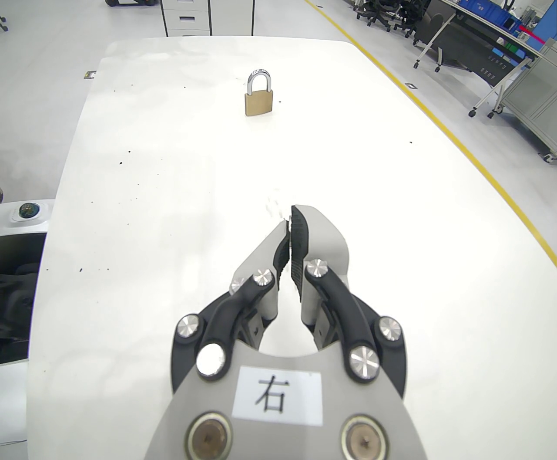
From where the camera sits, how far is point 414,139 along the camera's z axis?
1.162ft

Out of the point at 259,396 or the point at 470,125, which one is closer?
the point at 259,396

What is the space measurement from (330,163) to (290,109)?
5.14 inches

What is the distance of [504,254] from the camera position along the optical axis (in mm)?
253

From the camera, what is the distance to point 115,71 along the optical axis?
1.137ft

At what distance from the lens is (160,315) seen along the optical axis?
167 millimetres

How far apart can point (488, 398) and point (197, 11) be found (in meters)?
2.226

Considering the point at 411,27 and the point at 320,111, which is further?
the point at 411,27

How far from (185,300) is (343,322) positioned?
0.510ft

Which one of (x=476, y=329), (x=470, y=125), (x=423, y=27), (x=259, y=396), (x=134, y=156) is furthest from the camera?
(x=423, y=27)

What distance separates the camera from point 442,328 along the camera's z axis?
0.634 ft

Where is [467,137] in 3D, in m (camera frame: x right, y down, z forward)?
(1.717, -0.807, 1.949)

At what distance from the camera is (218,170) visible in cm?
25.4

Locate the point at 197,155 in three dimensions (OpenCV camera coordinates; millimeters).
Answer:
(-116, -85, 262)

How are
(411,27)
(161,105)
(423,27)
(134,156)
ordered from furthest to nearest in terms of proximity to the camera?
(411,27), (423,27), (161,105), (134,156)

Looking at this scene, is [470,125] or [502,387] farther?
[470,125]

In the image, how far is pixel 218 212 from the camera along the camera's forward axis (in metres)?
0.223

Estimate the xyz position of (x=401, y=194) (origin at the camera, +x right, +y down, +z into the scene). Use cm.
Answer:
(15.2, -3.7, 27.9)

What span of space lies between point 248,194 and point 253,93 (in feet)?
0.549

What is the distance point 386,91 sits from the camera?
432mm

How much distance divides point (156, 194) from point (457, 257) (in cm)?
35.1

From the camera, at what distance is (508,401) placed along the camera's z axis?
0.166 metres

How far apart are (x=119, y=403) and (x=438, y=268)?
31.3 centimetres
